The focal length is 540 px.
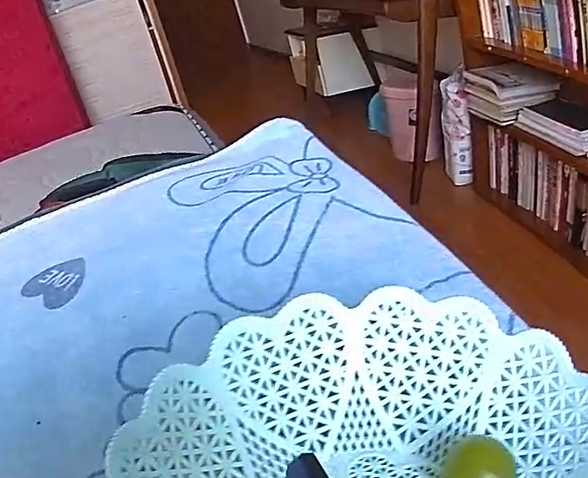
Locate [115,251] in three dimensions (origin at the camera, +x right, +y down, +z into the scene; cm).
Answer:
(-15.6, 0.9, 45.1)

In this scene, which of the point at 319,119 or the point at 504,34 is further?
the point at 319,119

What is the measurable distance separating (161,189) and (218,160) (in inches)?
3.09

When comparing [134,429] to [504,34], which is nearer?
[134,429]

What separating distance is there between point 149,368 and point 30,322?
5.29 inches

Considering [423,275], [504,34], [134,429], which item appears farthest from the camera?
[504,34]

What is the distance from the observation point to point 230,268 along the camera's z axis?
1.291 feet

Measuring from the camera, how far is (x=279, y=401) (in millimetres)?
251

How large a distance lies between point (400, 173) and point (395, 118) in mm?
269

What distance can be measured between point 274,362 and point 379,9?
1.77 meters

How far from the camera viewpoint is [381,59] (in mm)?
2787

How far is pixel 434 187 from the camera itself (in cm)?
207.6

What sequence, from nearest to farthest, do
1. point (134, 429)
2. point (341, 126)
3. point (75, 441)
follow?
point (134, 429) < point (75, 441) < point (341, 126)

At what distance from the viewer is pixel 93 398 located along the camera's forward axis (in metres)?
0.30

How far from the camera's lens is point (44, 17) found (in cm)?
267.7

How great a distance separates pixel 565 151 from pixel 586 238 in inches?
10.37

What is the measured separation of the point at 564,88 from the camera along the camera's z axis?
1619mm

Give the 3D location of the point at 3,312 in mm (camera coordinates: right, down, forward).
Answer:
(-246, 59, 402)

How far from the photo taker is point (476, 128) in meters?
1.89

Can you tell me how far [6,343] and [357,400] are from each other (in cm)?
27.6

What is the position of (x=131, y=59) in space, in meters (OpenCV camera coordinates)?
(-0.987, -1.204, 3.254)

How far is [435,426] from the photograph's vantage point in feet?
0.81

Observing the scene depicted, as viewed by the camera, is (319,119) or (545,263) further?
(319,119)
